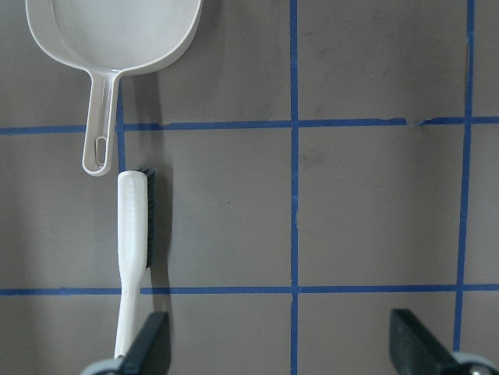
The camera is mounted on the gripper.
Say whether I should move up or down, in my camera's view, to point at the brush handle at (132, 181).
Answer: To point straight at the brush handle at (132, 181), the robot's hand shifts in its camera picture up.
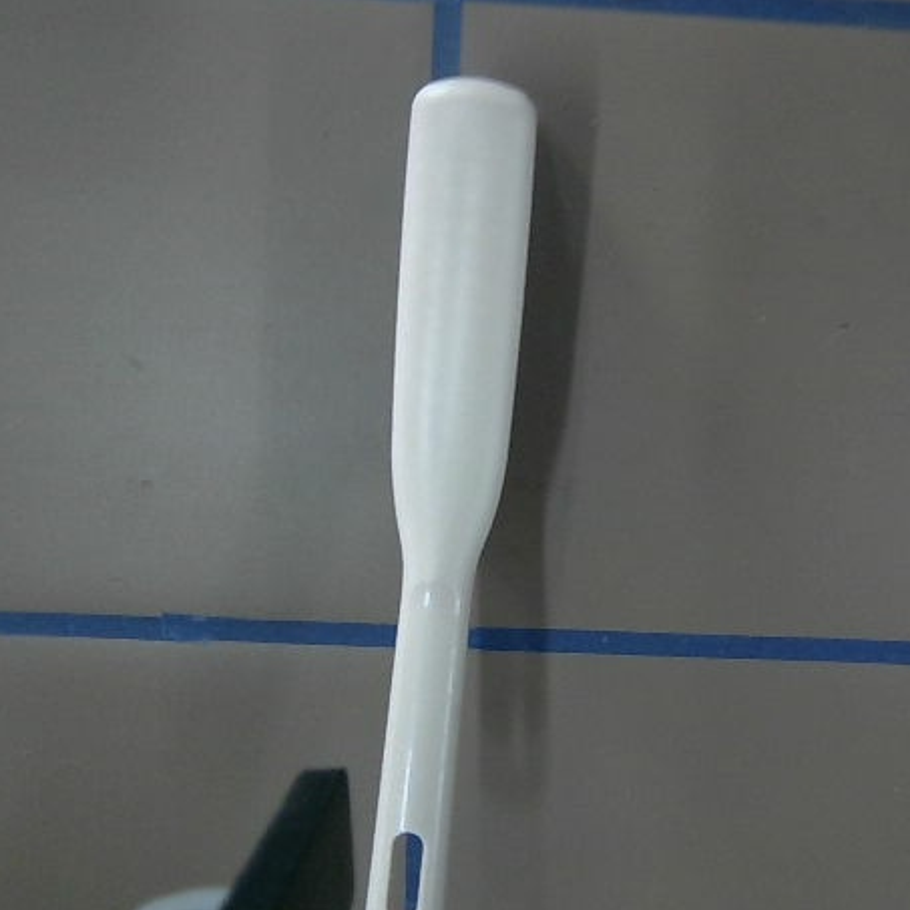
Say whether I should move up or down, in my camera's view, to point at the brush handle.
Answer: To point straight at the brush handle, the robot's hand shifts in its camera picture up.
